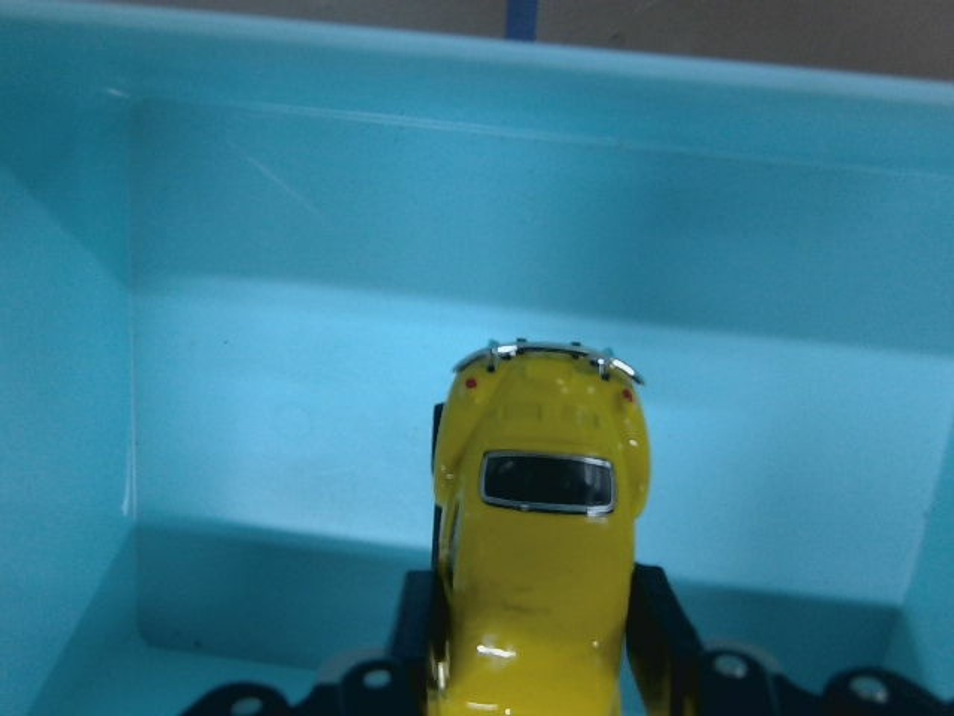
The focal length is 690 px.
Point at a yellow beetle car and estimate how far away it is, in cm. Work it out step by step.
Pixel: (541, 446)
Endpoints: (435, 527), (633, 531)
Apparent size = sqrt((633 - 435)^2 + (531 - 527)^2) = 198 px
Physical size ≈ 3.9 cm
Distance from the camera = focal length * physical size / apparent size = 690 * 3.9 / 198 = 13.6 cm
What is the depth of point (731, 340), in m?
0.241
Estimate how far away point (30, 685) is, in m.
0.231
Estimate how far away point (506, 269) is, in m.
0.241
